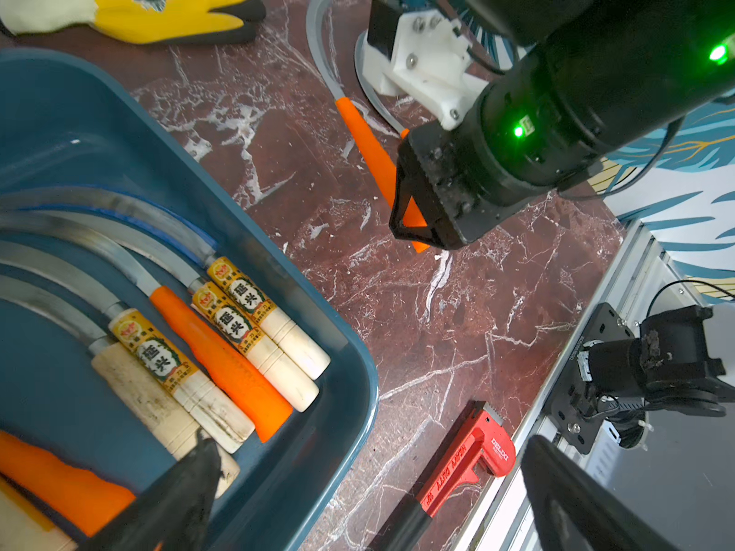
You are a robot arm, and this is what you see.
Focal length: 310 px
The tray at [51, 110] is the target. How far do I shift sideways and vertically to align? Use millimeters.
left by 248 mm and up by 87 mm

fingers to the sickles at [218, 352] how far
Use millimeters.
195 mm

how far ahead along the gripper direction is the tray at [51, 110]
Use millimeters.
205 mm

